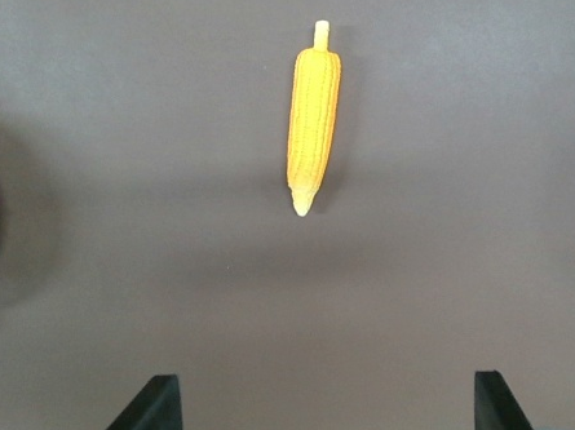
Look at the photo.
[request] Is the corn near (317, 71) still farther away than 30 centimetres along the line the tool tip is pointing? Return JSON.
[reply] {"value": true}
[request] Which way should the end effector shift to line up with the corn near (317, 71), left or right? Return JSON.
[reply] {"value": "left"}
[request] up or down, gripper frame, gripper line to the corn near (317, 71), how far
In cm, please. Return JSON. Count down as positive.
[reply] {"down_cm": -15}
